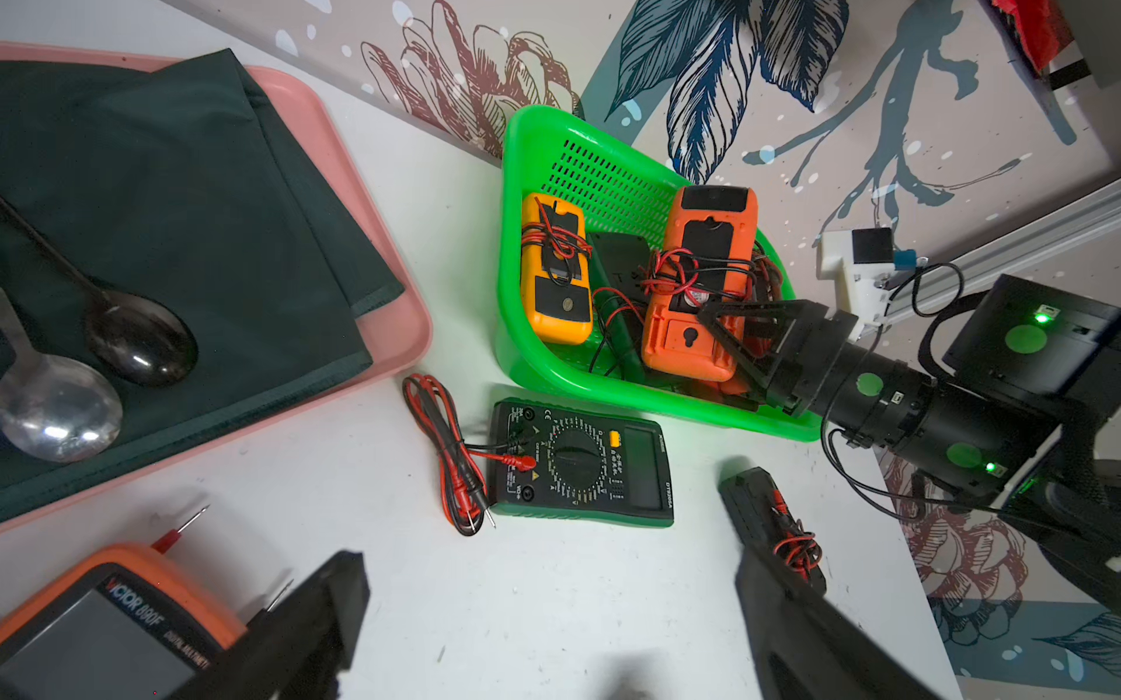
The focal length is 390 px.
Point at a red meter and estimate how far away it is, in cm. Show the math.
Position in the image: (702, 266)
Endpoints: (690, 377), (707, 185)
Span in the image = sqrt((707 - 690)^2 + (377 - 185)^2) = 193 px
Real span ≈ 16.0 cm
Depth = focal length * real span / span in the image = 390 * 16.0 / 193 = 32.3 cm
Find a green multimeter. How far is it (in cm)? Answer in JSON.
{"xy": [601, 475], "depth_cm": 31.5}
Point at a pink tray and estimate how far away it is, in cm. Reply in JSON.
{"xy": [394, 326], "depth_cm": 30.2}
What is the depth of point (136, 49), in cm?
28.9
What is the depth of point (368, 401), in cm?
27.5
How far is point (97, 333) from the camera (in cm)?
20.8
